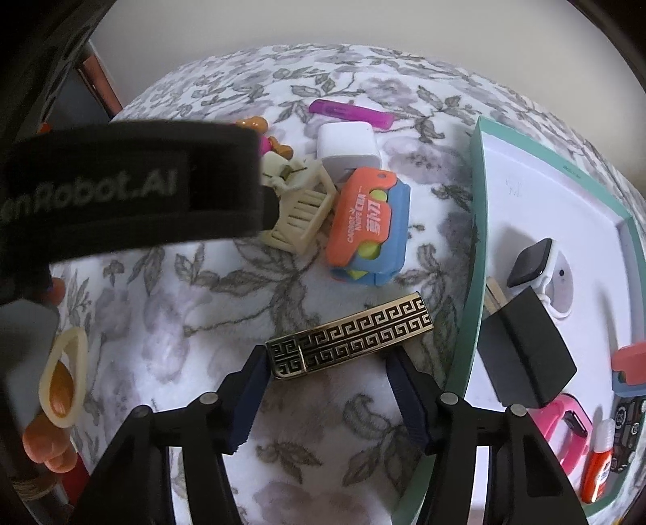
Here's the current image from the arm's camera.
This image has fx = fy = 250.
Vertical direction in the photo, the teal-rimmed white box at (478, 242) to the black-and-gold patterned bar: down.
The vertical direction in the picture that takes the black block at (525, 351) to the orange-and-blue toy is up.
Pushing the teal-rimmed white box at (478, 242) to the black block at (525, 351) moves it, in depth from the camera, closer
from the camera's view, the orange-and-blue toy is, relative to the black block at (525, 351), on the left.
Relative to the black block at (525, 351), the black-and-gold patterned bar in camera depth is farther.
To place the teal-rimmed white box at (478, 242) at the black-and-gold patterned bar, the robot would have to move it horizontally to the left in the image.
